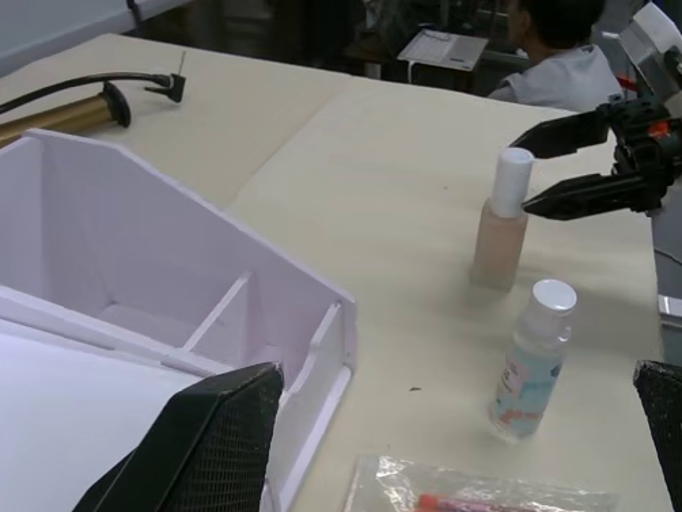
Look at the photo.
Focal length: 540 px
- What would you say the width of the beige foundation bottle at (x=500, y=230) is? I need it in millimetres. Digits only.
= 34
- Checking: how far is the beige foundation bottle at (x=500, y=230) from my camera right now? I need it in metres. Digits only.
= 0.39
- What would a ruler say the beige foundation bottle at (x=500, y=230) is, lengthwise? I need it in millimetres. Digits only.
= 108
